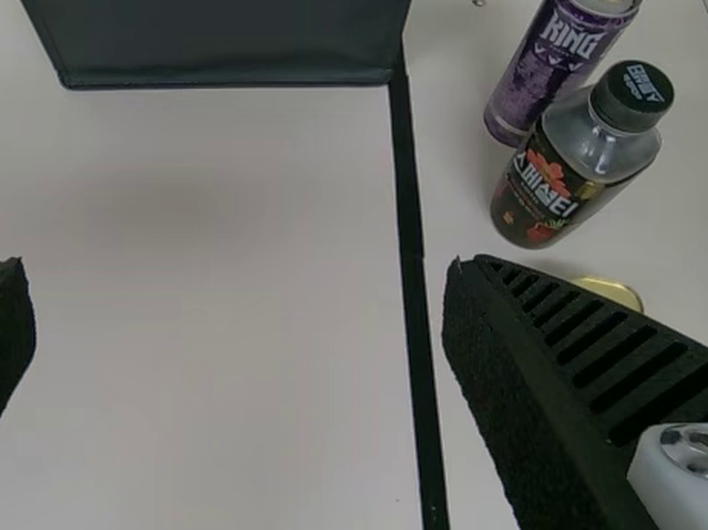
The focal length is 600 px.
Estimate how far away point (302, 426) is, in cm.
41.4
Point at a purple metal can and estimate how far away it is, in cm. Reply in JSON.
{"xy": [592, 2], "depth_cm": 38.3}
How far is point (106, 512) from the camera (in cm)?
38.9
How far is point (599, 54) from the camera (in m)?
0.409
